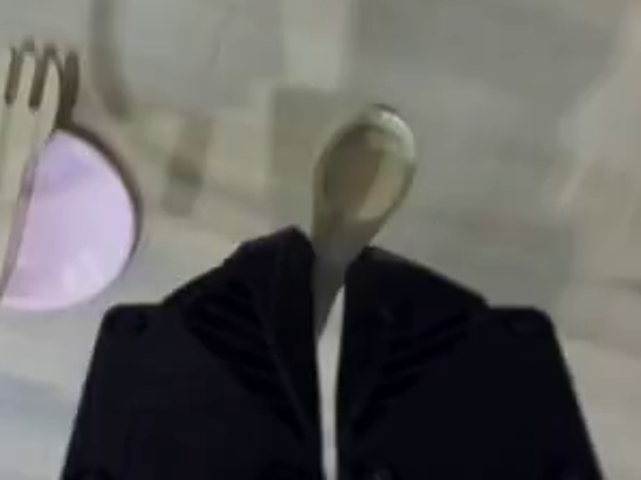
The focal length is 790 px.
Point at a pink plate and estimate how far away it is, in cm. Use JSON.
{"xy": [82, 214], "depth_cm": 31.6}
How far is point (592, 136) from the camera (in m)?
0.32
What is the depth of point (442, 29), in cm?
30.0
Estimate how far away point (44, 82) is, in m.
0.29
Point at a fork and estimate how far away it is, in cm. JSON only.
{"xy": [24, 85], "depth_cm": 28.5}
